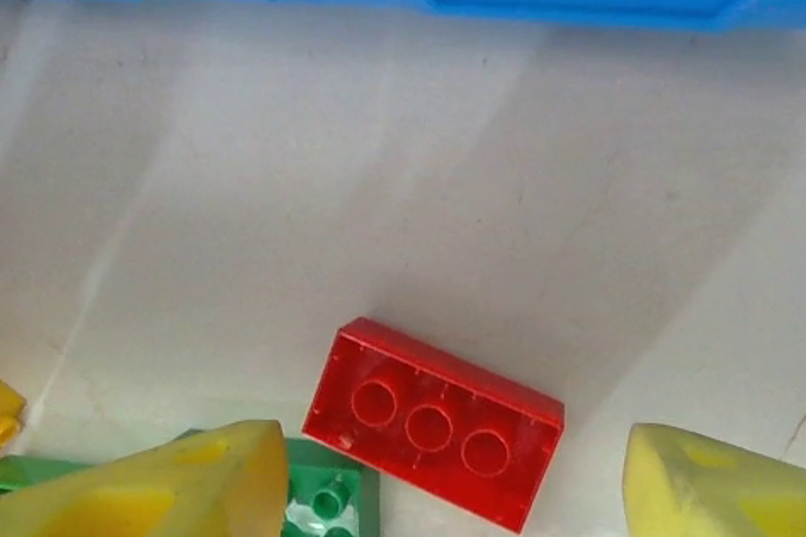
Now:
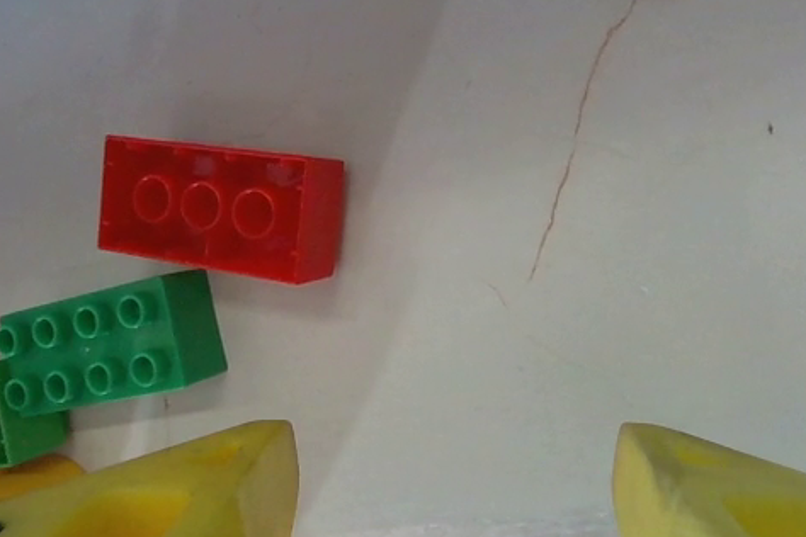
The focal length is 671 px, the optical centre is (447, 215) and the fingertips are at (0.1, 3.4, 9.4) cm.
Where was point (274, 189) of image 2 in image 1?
[515, 440]
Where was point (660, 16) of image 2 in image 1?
out of view
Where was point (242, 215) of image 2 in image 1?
[472, 451]
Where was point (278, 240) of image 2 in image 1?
[504, 485]
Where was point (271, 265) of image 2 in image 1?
[488, 504]
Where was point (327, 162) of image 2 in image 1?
[552, 405]
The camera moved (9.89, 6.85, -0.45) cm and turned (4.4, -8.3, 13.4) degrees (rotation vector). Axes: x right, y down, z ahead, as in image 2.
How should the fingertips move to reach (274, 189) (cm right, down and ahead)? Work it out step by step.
Match in image 1: (515, 440)
Lens distortion: small
Corrected for the turn = (515, 440) rotated by (-4.4, 8.3, -13.4) degrees = (678, 472)
Parallax in x = 678 - 274 = 404 px
Pixels from centre = 678 - 447 = 231 px
Depth = (focal length * move right - pixels from centre * move ahead) / parallax = (671 * 9.89 - 231 * (-0.45)) / 404 = (6636.19 - (-103.95)) / 404 = 6740.14 / 404 = 16.7 cm
Right of the camera = (x - centre x) * depth / focal length = (274 - 447) * 16.7 / 671 = -4.3 cm
Down from the camera = (y - centre y) * depth / focal length = (189 - 215) * 16.7 / 671 = -0.6 cm
Offset = (right, down, depth) - fingertips = (-4.3, -0.6, 16.7) - (0.1, 3.4, 9.4) = (-4.4, -4.0, 7.3) cm
Between the fingers? no
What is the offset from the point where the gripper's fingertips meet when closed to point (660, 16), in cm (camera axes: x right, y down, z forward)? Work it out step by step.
Match in image 1: out of view, so can't triangulate
Depth by eye ~ 15.6 cm
Right of the camera = (x - centre x) * depth / focal length = (660 - 447) * 15.6 / 671 = 5.0 cm
Down from the camera = (y - centre y) * depth / focal length = (16 - 215) * 15.6 / 671 = -4.6 cm
Offset = (right, down, depth) - fingertips = (5.0, -4.6, 15.6) - (0.1, 3.4, 9.4) = (4.9, -8.0, 6.2) cm
Between the fingers? no
